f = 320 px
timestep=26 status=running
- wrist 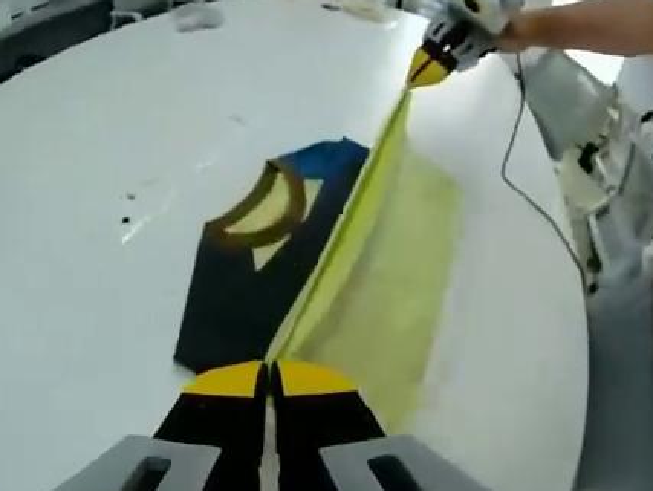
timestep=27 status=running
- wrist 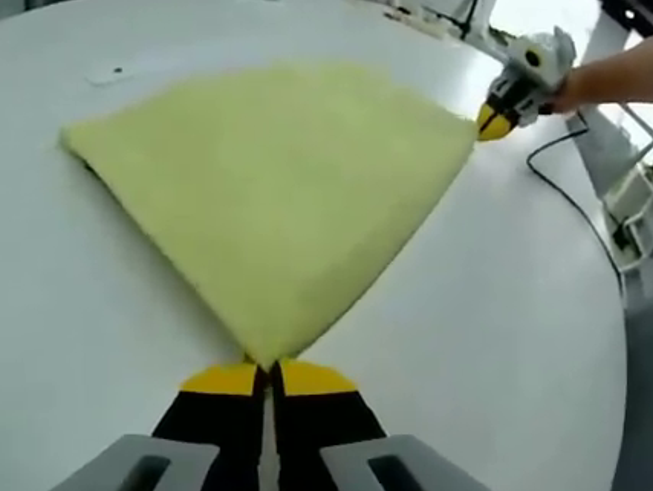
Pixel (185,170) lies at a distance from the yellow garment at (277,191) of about 5.6 centimetres.
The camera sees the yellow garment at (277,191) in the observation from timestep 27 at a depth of 18.6 centimetres.
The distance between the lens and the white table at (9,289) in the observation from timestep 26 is 19.4 centimetres.
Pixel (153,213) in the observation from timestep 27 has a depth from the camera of 14.9 centimetres.
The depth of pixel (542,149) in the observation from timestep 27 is 49.5 centimetres.
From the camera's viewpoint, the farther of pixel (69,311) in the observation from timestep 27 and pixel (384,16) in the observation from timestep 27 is pixel (384,16) in the observation from timestep 27.
